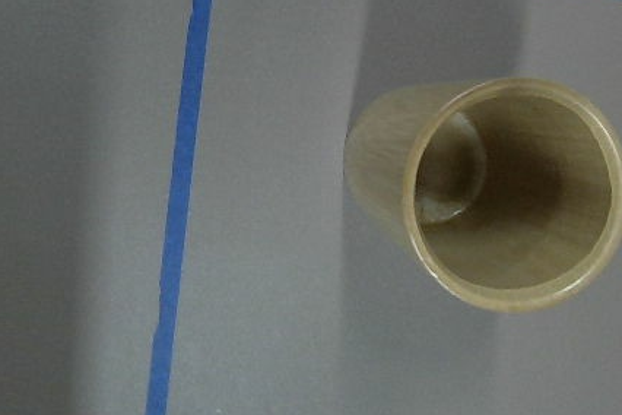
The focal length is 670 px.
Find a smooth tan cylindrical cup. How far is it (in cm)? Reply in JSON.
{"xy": [498, 177], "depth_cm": 34.0}
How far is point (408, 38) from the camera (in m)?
0.353
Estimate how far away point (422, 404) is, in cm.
36.4
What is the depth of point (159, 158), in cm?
33.6
